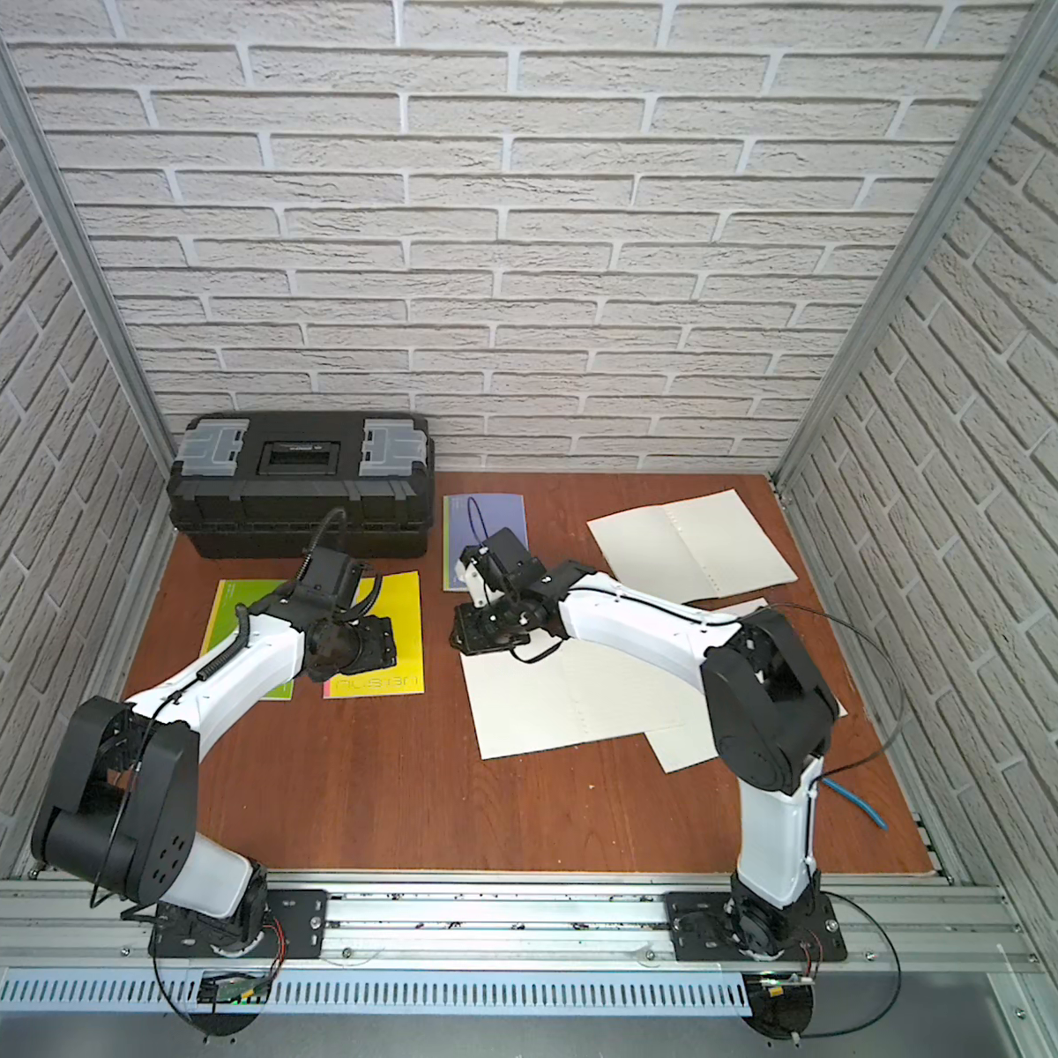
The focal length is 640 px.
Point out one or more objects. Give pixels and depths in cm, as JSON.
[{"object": "black plastic toolbox", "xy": [252, 484], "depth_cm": 97.1}]
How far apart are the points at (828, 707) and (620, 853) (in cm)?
39.5
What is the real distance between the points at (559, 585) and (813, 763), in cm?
27.7
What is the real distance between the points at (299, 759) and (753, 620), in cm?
62.4
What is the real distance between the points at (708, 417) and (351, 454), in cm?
66.0
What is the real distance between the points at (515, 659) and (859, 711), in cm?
54.6
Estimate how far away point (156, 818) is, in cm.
43.4
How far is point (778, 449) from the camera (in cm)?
123.2
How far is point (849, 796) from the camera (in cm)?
85.4
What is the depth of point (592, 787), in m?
0.866
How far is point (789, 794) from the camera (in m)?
0.533
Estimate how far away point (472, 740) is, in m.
0.904
